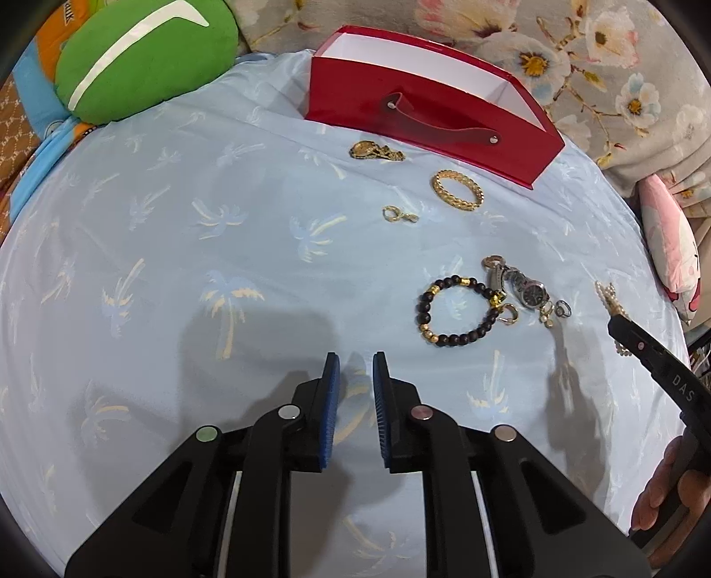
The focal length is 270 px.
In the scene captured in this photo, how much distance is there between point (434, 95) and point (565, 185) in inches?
13.45

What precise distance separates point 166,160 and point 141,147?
0.072 m

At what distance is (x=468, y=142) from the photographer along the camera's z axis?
275 mm

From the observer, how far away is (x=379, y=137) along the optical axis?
28.4 centimetres

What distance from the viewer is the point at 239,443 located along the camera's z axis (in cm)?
6.9

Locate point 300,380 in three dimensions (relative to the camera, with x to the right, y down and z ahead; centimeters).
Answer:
(-3.0, 5.1, 14.4)

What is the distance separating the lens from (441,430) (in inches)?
2.73

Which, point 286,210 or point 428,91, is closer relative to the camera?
point 286,210

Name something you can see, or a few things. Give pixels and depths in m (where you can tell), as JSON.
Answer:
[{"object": "gold chain bangle", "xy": [458, 190]}, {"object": "small gold clasp", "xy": [398, 216], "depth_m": 0.224}, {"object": "open red box", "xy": [427, 116], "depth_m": 0.261}, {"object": "pink pillow", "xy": [671, 254]}, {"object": "green cushion", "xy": [142, 58]}, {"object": "silver watch", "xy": [520, 285], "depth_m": 0.206}]

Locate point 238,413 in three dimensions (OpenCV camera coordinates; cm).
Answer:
(-6.3, 6.7, 12.8)

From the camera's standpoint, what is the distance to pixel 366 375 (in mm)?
153

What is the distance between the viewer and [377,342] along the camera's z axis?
0.540 feet

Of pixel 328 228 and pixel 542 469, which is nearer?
pixel 542 469

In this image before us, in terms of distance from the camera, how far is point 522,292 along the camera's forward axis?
204 mm

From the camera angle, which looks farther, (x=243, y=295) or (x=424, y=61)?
(x=424, y=61)

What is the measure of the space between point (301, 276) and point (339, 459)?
0.377 feet

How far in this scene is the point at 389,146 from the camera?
0.280m

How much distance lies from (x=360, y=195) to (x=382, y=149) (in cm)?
8.3
